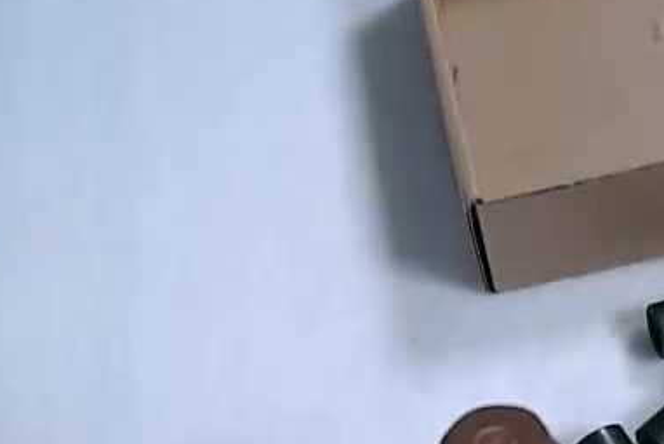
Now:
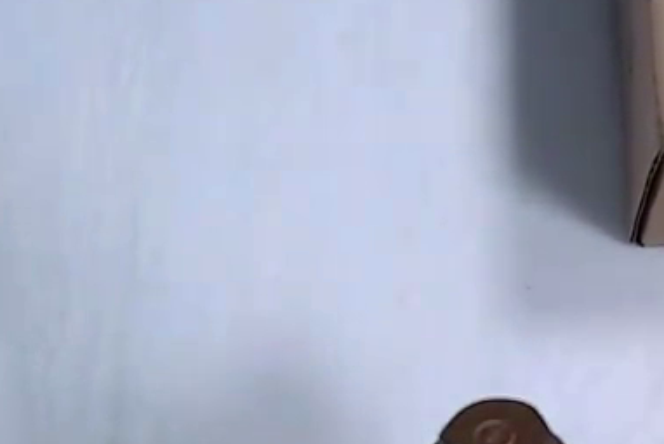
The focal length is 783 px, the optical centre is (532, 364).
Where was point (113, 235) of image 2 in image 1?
[83, 371]
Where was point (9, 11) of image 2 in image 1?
out of view
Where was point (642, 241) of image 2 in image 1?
[495, 288]
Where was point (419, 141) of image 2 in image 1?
[314, 252]
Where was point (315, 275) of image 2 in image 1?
[246, 368]
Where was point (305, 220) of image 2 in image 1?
[232, 328]
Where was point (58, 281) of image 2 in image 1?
[43, 414]
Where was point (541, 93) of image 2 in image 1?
[403, 197]
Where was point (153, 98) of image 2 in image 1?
[102, 262]
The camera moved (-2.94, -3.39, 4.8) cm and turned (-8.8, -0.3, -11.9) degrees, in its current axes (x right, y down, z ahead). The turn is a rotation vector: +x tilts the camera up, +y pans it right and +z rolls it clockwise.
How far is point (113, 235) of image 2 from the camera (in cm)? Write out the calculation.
Match in image 1: (83, 371)
Lens distortion: small
Without the rotation = (83, 371) rotated by (8.8, 0.3, 11.9) degrees = (101, 156)
Parallax in y = 156 - 235 = -79 px
Pixels from centre = 156 - 364 = -208 px
Depth = (focal length * move down - pixels from centre * move ahead) / parallax = (783 * (-3.39) - (-208) * 4.8) / (-79) = (-2654.37 - (-998.4)) / (-79) = -1655.97 / (-79) = 21.0 cm
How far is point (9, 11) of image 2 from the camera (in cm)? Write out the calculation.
Match in image 1: out of view, so can't triangulate
Depth by eye ~ 22.9 cm
